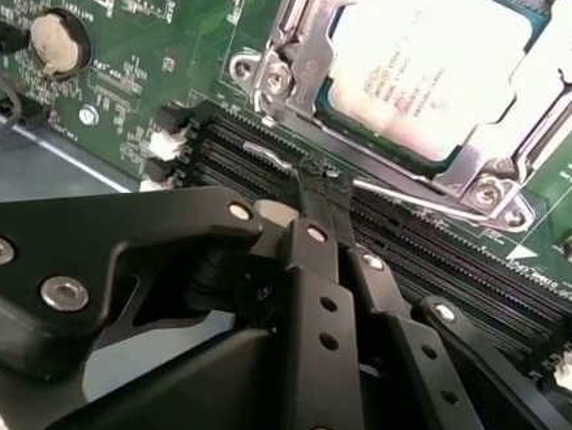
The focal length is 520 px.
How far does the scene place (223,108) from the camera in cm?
17.2

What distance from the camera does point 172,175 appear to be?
6.94 inches

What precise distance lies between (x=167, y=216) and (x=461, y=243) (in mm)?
104

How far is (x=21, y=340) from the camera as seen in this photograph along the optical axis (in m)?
0.07

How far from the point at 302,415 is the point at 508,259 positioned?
12.0cm

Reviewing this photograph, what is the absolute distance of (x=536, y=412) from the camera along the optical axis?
94mm

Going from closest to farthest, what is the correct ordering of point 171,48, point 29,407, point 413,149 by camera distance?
1. point 29,407
2. point 413,149
3. point 171,48

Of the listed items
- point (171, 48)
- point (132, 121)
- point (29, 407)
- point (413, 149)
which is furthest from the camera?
point (132, 121)

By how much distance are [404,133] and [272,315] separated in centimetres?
7.4

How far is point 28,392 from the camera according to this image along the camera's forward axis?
66mm

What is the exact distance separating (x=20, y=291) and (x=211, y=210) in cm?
4.8

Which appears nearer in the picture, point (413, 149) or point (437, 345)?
point (437, 345)

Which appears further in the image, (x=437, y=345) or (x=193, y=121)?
(x=193, y=121)

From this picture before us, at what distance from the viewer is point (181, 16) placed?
161mm

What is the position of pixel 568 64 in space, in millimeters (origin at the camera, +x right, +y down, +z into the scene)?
(69, -36, 127)

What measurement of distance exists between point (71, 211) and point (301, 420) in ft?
0.17

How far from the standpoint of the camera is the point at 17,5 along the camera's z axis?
0.18 meters

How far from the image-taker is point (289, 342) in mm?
79

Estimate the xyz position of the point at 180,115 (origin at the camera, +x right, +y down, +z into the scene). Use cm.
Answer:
(-3.3, -3.1, 16.1)

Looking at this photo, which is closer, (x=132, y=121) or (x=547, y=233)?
(x=547, y=233)

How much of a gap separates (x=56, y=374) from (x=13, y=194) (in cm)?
13.0

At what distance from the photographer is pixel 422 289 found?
17.8 cm

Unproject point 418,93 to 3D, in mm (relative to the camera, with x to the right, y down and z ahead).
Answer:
(35, -32, 139)
